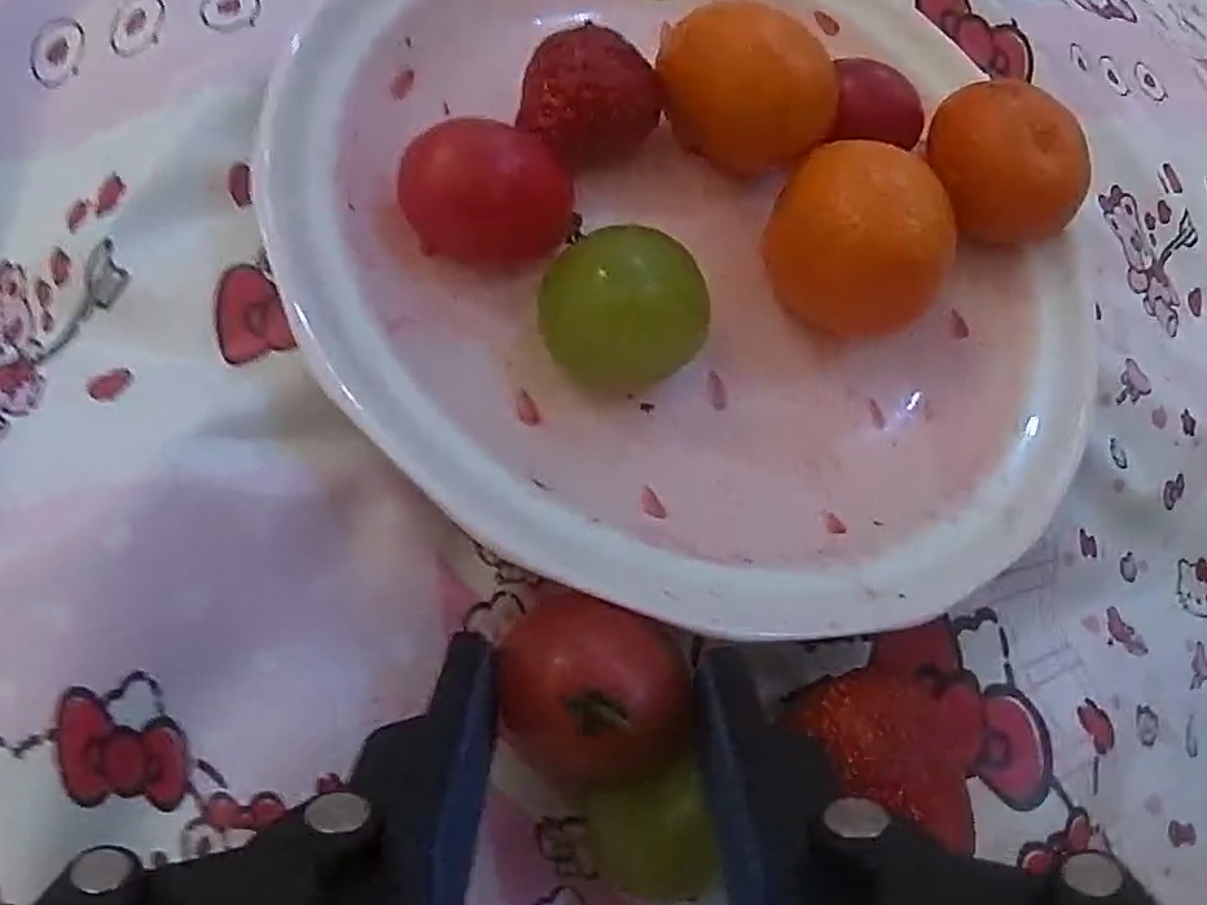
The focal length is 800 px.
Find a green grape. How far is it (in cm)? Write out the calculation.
Position in the image: (620, 301)
Endpoints: (539, 308), (709, 308)
Apparent size = 709 - 539 = 170 px
Physical size ~ 3.2 cm
Distance = focal length * physical size / apparent size = 800 * 3.2 / 170 = 15.1 cm
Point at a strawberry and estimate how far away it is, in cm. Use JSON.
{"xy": [591, 91], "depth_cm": 15.6}
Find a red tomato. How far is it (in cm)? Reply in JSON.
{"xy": [483, 190], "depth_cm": 14.4}
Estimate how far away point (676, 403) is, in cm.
16.3
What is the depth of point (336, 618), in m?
0.13
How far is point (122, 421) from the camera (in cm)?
12.2
